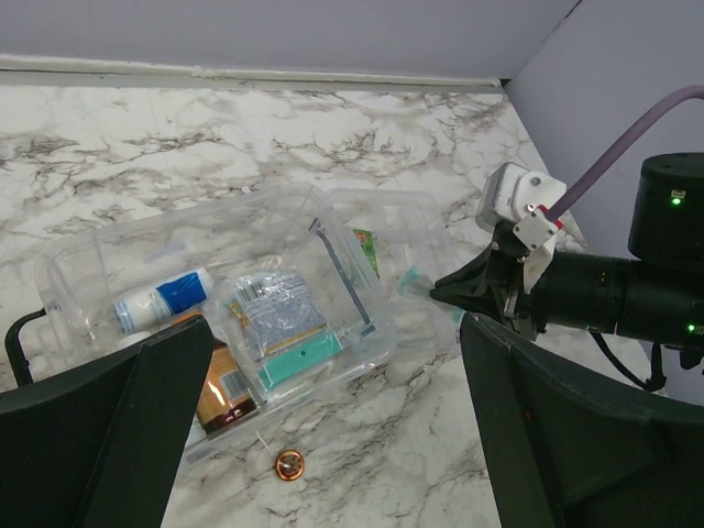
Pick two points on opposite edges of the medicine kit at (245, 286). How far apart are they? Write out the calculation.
Real size ~ 22.8 cm
Edge pixels: (225, 199), (275, 414)
Size in the image = sqrt((275 - 225)**2 + (414 - 199)**2) = 221 px
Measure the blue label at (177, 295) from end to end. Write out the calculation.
Real size ~ 3.3 cm
Edge pixels: (165, 301), (200, 284)
Size in the image = sqrt((200 - 165)**2 + (301 - 284)**2) = 39 px
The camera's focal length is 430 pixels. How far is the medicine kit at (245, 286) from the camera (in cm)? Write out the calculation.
Distance = focal length * real size / size in the image = 430 * 22.8 / 221 = 44.4 cm
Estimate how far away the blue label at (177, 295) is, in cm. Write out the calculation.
Distance = focal length * real size / size in the image = 430 * 3.3 / 39 = 36.4 cm
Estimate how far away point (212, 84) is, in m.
0.526
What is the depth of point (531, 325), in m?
0.319
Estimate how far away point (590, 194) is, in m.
0.711
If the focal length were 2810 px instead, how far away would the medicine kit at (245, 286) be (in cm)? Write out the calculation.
Distance = focal length * real size / size in the image = 2810 * 22.8 / 221 = 289.9 cm
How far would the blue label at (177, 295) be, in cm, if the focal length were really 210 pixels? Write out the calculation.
Distance = focal length * real size / size in the image = 210 * 3.3 / 39 = 17.8 cm
